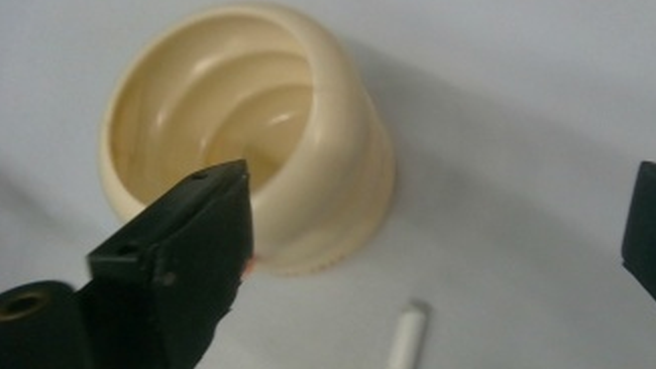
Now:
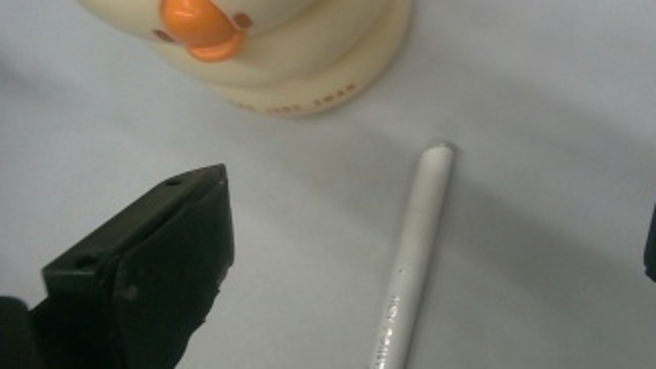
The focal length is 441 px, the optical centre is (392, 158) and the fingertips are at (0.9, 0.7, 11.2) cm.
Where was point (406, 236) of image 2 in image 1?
out of view
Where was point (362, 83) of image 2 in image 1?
[351, 251]
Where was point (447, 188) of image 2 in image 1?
[419, 349]
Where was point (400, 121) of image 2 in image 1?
[383, 281]
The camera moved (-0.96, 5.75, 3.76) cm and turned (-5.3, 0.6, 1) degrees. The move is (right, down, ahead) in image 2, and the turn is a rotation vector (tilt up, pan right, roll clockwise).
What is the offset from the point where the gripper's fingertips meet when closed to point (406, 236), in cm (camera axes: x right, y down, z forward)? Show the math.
In image 1: out of view, so can't triangulate
Estimated depth ≈ 17.0 cm
Right of the camera = (x − centre x) × depth ÷ focal length = (406 − 392) × 17.0 ÷ 441 = 0.5 cm
Down from the camera = (y − centre y) × depth ÷ focal length = (236 − 158) × 17.0 ÷ 441 = 3.0 cm
From the fingertips = (right, down, depth) − fingertips = (0.5, 3.0, 17.0) − (0.9, 0.7, 11.2) = (-0.4, 2.3, 5.8) cm
Between the fingers? no
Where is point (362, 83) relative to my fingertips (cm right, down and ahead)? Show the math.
In image 1: (351, 251)
Lens distortion: small
With the camera's turn undone = (351, 251) rotated by (5.3, -0.6, -1) degrees = (348, 210)
Parallax in y = 210 − 83 = 127 px
Pixels from centre = 210 − 158 = 52 px
Depth = (focal length × move down − pixels from centre × move ahead) ÷ parallax = (441 × 5.75 − 52 × 3.76) ÷ 127 = (2535.75 − 195.52) ÷ 127 = 2340.23 ÷ 127 = 18.4 cm
Right of the camera = (x − centre x) × depth ÷ focal length = (362 − 392) × 18.4 ÷ 441 = -1.3 cm
Down from the camera = (y − centre y) × depth ÷ focal length = (83 − 158) × 18.4 ÷ 441 = -3.1 cm
From the fingertips = (right, down, depth) − fingertips = (-1.3, -3.1, 18.4) − (0.9, 0.7, 11.2) = (-2.2, -3.8, 7.2) cm
Between the fingers? no
